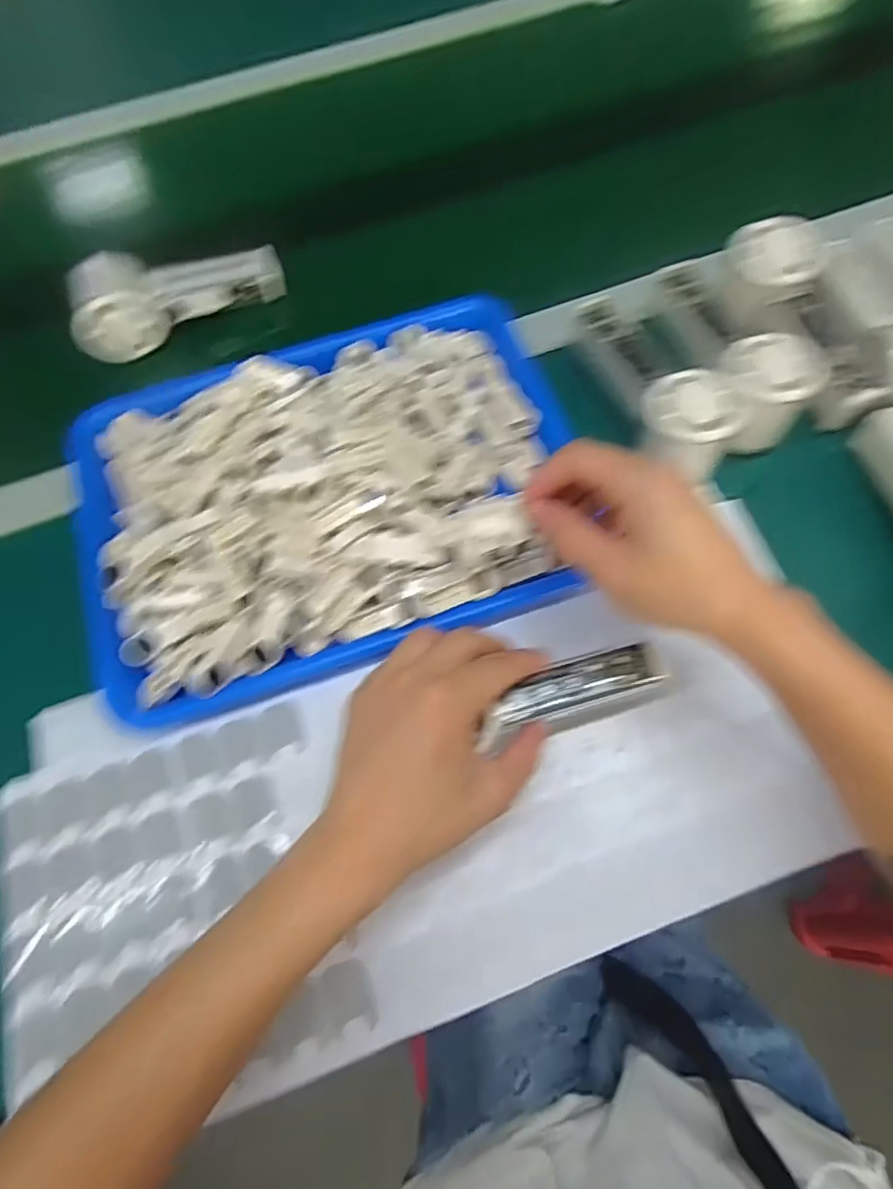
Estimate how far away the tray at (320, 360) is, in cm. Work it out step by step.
Edges: (80, 582), (573, 434)
Actual size ≈ 35.6 cm
Apparent size = sqrt((573 - 80)^2 + (582 - 434)^2) = 515 px
Focal length ≈ 600 px
Distance = focal length * actual size / apparent size = 600 * 35.6 / 515 = 41.5 cm
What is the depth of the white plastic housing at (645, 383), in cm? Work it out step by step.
Edges: (574, 321), (738, 434)
Actual size ≈ 14.0 cm
Apparent size = sqrt((738 - 574)^2 + (434 - 321)^2) = 199 px
Distance = focal length * actual size / apparent size = 600 * 14.0 / 199 = 42.2 cm
